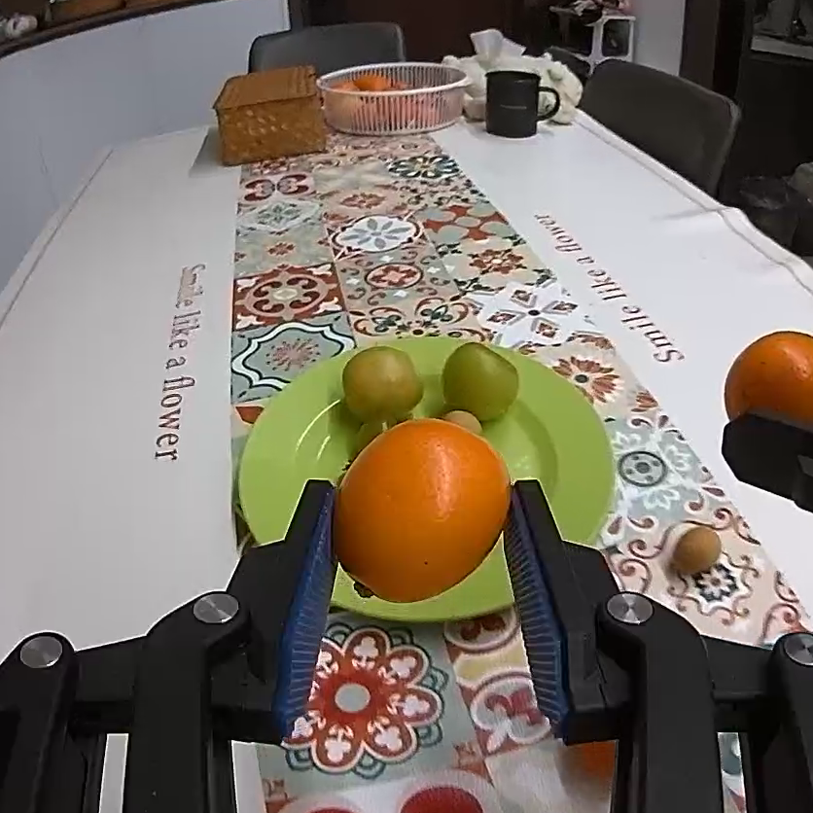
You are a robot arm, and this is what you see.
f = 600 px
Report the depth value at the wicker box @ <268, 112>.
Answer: 80 cm.
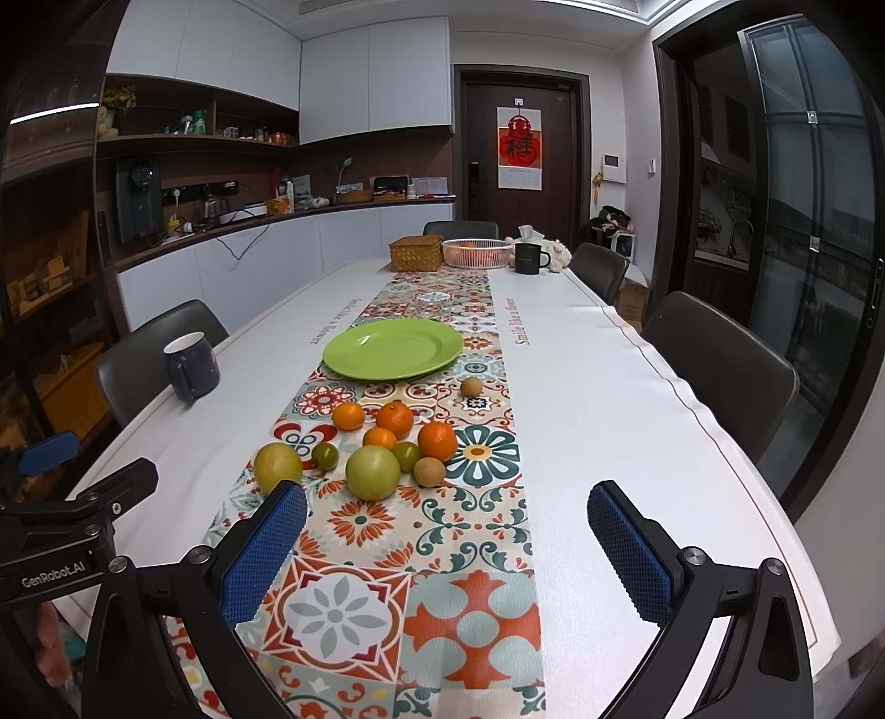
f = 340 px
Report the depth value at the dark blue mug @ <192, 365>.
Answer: 41 cm.
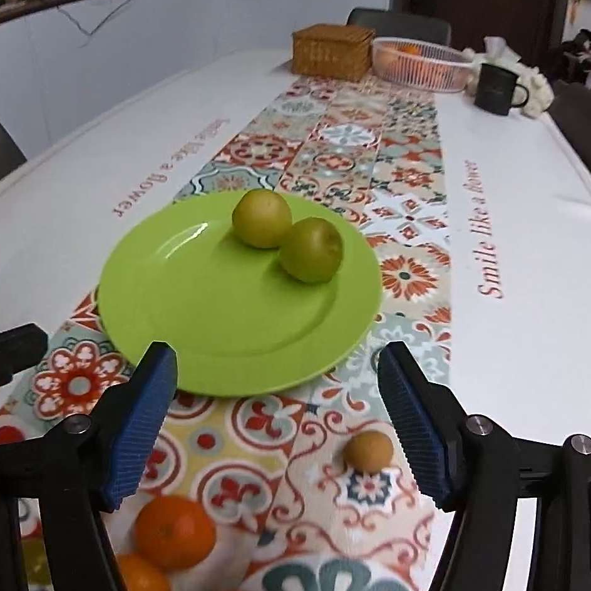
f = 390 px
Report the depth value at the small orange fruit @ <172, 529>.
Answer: 14 cm.
